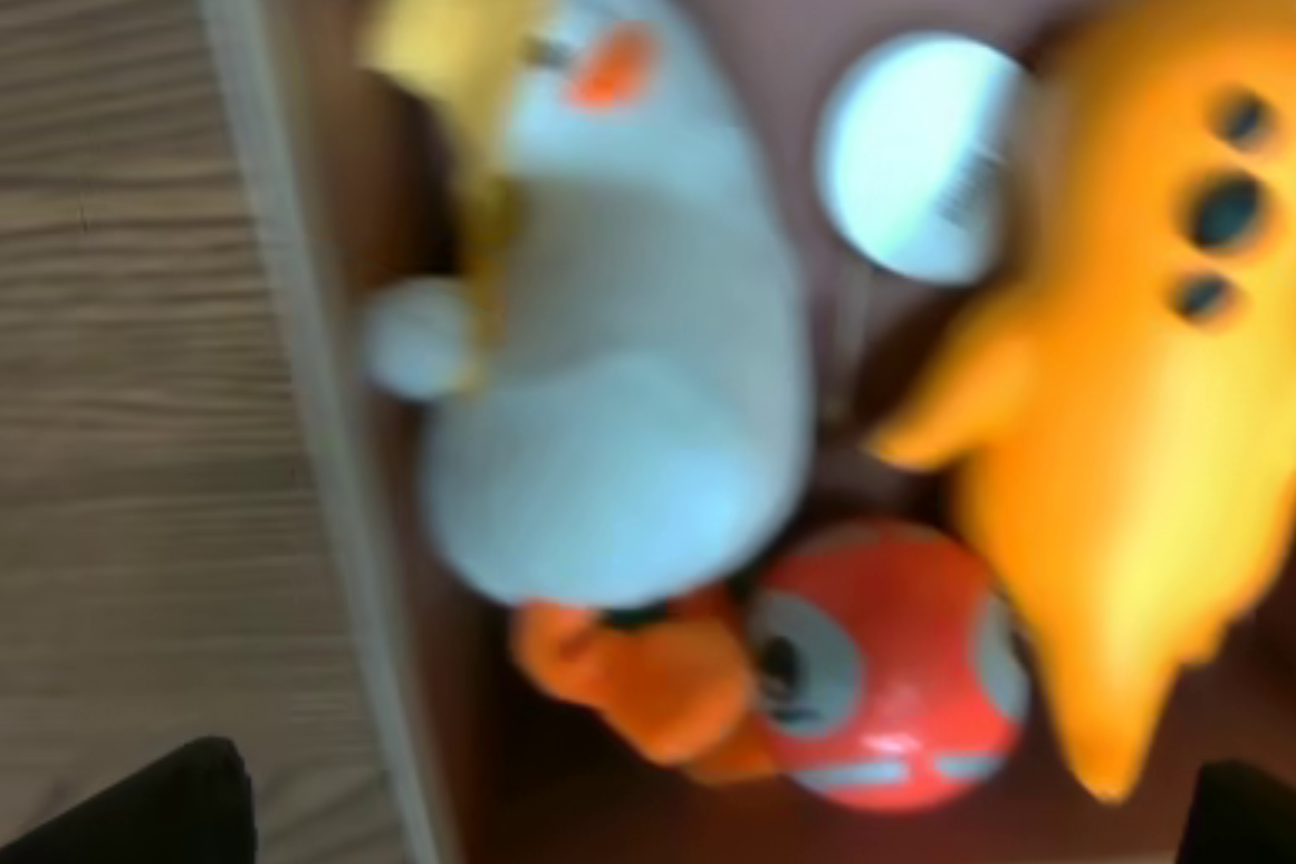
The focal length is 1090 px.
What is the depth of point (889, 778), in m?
0.203
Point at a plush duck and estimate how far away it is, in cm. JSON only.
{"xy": [604, 356], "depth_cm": 18.8}
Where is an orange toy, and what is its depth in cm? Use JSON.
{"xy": [1146, 393], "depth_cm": 18.8}
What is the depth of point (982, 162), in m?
0.228
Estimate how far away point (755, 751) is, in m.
0.227
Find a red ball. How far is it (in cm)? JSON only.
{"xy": [879, 614], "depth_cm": 20.3}
